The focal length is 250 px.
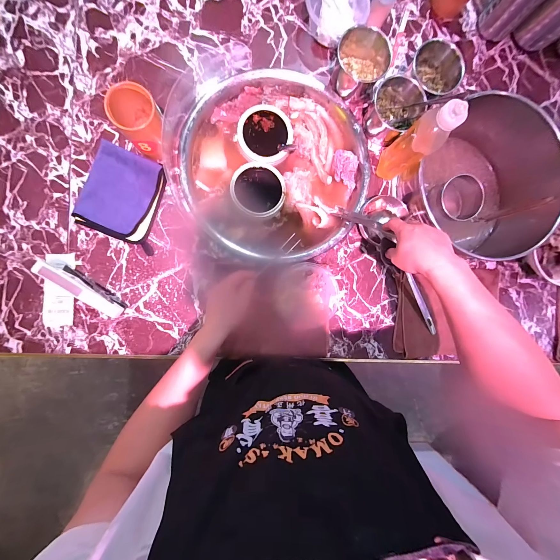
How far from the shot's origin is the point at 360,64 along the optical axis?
59.2 centimetres

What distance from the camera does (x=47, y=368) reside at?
1295 mm

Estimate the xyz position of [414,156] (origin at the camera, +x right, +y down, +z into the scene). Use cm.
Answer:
(26.8, -24.6, 49.3)

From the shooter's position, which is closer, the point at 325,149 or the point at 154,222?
the point at 154,222

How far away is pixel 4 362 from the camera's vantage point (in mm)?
1242

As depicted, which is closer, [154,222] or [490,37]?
[154,222]

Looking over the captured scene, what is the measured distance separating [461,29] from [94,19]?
885mm

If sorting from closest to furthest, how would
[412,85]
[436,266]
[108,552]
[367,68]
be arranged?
[108,552] < [436,266] < [412,85] < [367,68]

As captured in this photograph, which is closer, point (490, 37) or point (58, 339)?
point (58, 339)

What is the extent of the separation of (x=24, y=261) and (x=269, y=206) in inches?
21.49

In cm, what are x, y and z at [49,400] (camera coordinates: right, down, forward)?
(-124.5, 64.9, 133.5)

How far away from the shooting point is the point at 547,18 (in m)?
0.591

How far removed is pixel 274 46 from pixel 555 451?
2.755 ft

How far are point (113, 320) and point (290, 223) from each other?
462mm

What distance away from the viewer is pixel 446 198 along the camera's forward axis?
0.711 m

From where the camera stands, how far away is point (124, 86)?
1.434 feet

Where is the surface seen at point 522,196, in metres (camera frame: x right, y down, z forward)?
(0.630, -0.216, 0.643)

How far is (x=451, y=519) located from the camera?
0.616 ft

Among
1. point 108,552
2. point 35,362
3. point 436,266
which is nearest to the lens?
point 108,552

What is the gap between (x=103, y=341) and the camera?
21.72 inches

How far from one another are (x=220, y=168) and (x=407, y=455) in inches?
24.48

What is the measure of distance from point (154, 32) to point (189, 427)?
81.2cm

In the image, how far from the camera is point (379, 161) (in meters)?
0.609
